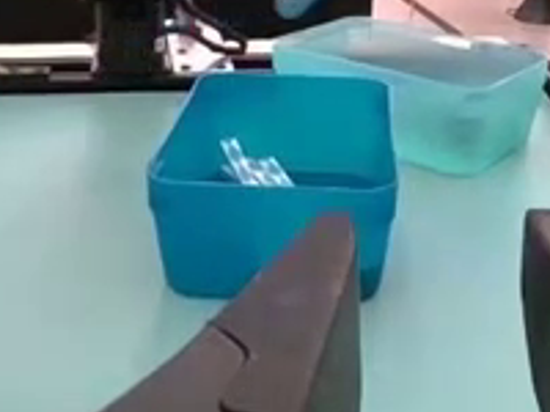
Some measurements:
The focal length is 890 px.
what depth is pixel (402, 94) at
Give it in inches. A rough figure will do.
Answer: 24
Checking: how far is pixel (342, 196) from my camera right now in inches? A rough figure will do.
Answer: 17
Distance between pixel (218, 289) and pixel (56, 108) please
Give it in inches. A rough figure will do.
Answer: 13
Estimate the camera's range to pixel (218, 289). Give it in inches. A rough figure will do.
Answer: 18
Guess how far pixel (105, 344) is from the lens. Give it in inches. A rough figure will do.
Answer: 16
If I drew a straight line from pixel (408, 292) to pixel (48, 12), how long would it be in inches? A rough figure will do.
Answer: 47
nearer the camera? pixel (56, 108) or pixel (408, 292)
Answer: pixel (408, 292)
